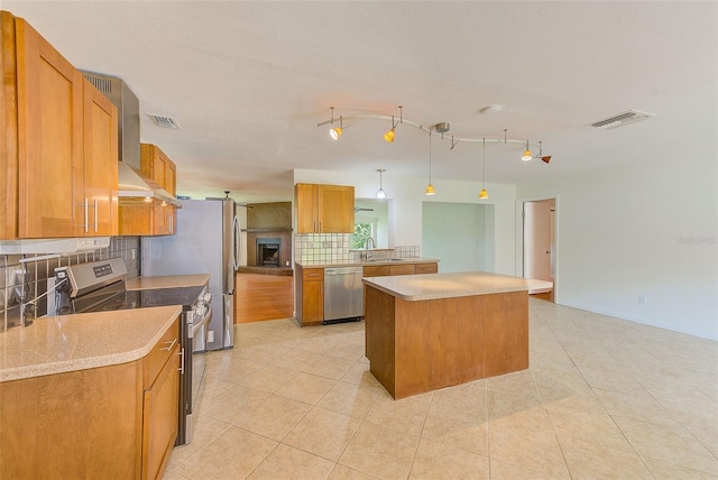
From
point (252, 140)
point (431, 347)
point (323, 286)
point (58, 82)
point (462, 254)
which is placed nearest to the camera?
point (58, 82)

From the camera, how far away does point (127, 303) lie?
2.07 metres

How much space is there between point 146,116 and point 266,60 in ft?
4.93

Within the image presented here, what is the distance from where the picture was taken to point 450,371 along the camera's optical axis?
102 inches

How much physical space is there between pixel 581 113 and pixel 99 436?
367 cm

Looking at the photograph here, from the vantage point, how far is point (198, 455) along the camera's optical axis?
5.88 feet

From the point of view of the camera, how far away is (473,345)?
267cm

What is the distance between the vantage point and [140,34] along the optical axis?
1.52 metres

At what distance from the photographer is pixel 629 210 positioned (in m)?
4.43

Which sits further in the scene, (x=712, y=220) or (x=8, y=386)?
(x=712, y=220)

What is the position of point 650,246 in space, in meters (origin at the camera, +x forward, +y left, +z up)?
(4.22, -4.09, -0.09)

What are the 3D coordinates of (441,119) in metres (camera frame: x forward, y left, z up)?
(2.62, -0.72, 1.05)

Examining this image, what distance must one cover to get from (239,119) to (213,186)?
14.8ft

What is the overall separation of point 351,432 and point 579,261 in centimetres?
500

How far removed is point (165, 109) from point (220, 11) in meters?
1.41

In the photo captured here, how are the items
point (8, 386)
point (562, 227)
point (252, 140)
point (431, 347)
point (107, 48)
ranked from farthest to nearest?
1. point (562, 227)
2. point (252, 140)
3. point (431, 347)
4. point (107, 48)
5. point (8, 386)

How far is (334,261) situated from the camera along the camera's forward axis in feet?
15.3

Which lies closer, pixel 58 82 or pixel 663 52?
pixel 58 82

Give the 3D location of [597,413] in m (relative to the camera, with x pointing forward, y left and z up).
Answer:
(2.19, -1.74, -1.26)

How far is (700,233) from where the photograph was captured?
3771mm

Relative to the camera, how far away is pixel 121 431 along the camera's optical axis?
125 cm

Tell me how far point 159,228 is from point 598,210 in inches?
238

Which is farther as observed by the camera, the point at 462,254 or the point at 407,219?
the point at 462,254
